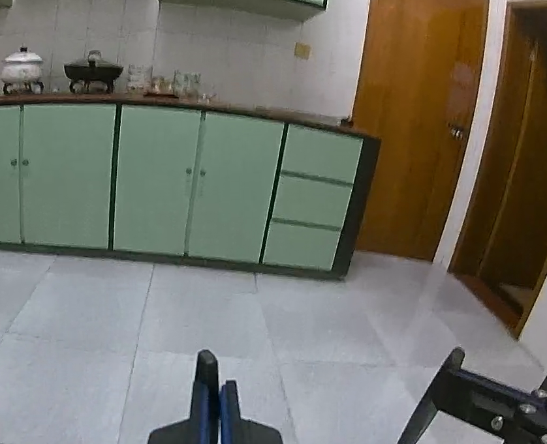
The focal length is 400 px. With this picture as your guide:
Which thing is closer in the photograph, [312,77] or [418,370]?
[418,370]

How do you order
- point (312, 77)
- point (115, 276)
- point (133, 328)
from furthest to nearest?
point (312, 77) > point (115, 276) > point (133, 328)

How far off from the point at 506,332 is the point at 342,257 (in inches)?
43.30

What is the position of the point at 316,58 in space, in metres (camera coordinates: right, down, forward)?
(0.277, -0.983, 2.252)

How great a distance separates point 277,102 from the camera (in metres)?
2.30

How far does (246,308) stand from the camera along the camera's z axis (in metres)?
1.68

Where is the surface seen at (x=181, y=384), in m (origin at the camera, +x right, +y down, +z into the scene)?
(-0.279, 0.501, 1.145)

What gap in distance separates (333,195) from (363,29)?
113.9cm

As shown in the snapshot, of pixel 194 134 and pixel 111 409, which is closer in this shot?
pixel 111 409

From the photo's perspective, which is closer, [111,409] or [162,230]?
[111,409]

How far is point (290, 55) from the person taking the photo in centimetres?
222.1

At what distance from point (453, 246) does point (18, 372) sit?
9.049 ft

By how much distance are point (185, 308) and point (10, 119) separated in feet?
3.98

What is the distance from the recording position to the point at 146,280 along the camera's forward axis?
1.73 metres

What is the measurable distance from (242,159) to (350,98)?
957 millimetres

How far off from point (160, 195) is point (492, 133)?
86.85 inches

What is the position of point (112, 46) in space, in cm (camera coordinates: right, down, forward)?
(-85.9, -104.4, 200.9)

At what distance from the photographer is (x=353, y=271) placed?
7.617 feet

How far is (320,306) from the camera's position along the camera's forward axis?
183.2 cm

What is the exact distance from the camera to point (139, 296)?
1.59 meters

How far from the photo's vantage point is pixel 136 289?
5.379 feet

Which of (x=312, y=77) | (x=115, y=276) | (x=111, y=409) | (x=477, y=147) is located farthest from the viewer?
(x=477, y=147)

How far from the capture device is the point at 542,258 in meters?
2.80
